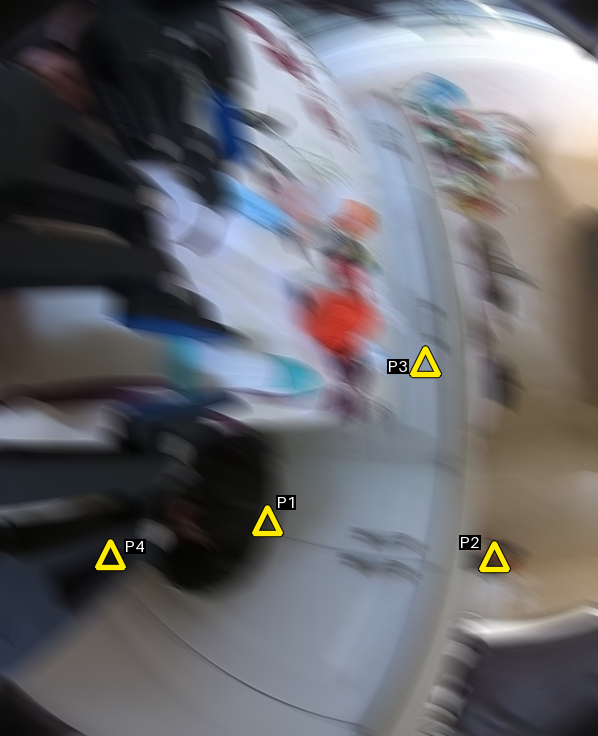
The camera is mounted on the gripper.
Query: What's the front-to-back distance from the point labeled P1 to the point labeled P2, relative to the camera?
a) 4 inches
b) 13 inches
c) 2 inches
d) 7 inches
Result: d
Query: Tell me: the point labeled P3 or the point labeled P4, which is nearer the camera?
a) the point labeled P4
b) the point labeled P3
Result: a
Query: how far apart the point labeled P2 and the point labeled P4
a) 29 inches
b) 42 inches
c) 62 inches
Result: b
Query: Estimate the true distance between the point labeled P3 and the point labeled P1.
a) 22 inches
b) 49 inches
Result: a
